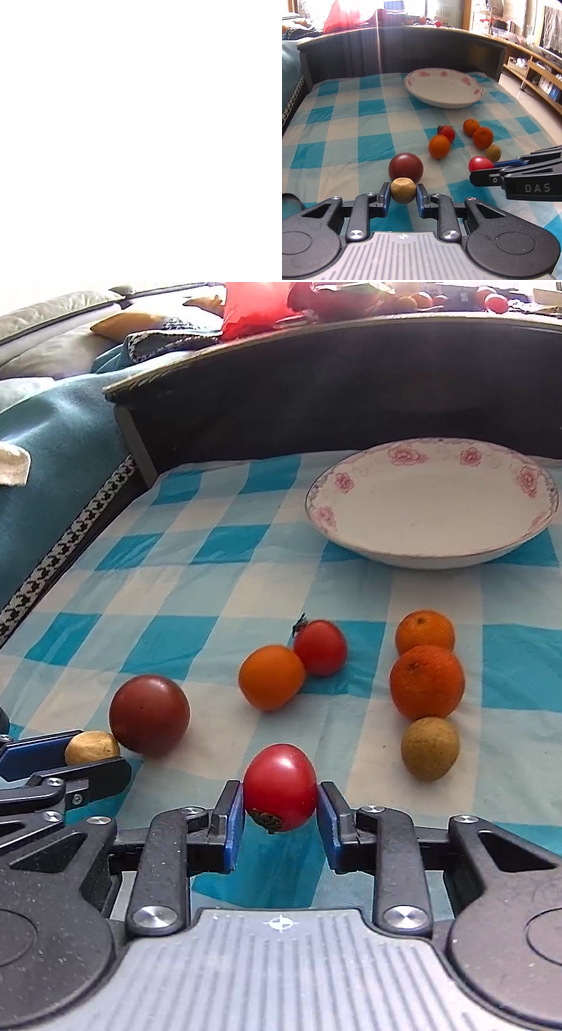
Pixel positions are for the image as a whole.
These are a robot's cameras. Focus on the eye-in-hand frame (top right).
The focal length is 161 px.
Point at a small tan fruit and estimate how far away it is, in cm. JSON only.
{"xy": [403, 190], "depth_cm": 13.5}
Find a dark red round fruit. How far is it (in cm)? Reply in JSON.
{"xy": [406, 168], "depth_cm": 18.0}
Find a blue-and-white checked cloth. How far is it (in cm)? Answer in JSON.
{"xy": [341, 137], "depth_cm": 25.7}
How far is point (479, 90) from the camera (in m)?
0.319
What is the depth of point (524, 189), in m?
0.087
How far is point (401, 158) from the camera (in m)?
0.186
